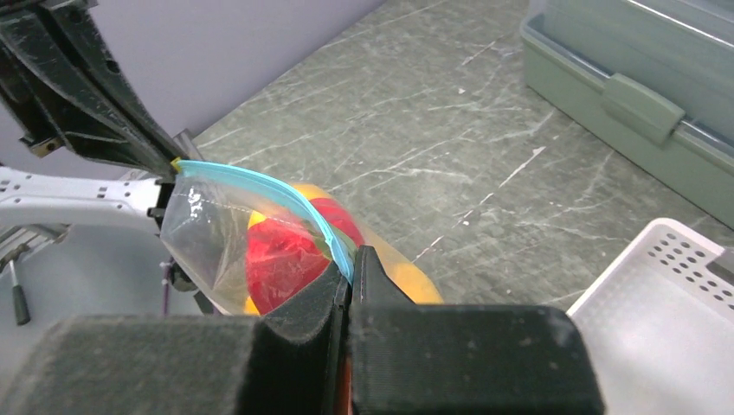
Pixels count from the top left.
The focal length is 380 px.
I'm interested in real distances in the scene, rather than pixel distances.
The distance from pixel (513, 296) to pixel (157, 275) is 0.550m.
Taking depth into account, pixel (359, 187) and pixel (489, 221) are 0.210m apart.
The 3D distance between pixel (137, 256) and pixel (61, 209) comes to 0.205m.
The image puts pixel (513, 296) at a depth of 0.479m.
